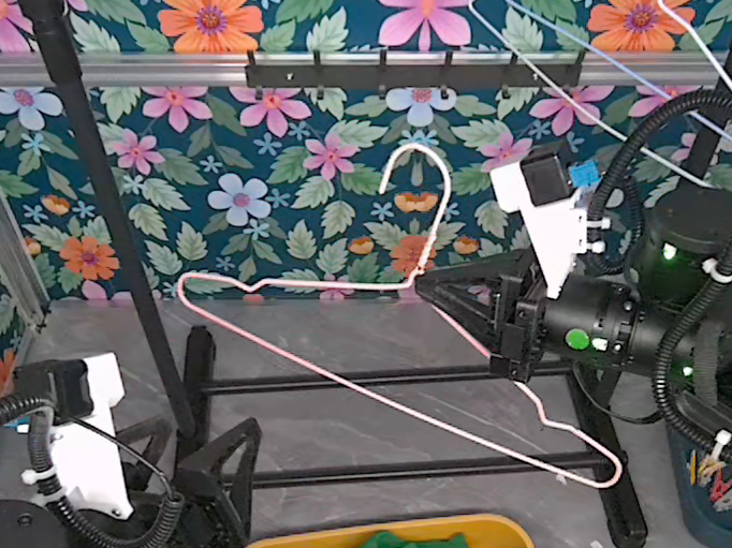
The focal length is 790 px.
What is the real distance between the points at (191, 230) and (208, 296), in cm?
12.9
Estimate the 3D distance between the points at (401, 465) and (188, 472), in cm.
61.8
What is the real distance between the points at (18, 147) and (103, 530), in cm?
81.2
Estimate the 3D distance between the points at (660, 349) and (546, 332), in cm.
7.7
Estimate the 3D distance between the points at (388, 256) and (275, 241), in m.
0.17
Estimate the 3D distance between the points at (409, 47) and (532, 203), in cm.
53.4
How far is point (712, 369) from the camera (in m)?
0.47
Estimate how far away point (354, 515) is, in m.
1.00
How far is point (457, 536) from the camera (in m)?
0.92
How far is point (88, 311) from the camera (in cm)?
126.7
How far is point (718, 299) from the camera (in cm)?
44.6
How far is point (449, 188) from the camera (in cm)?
52.9
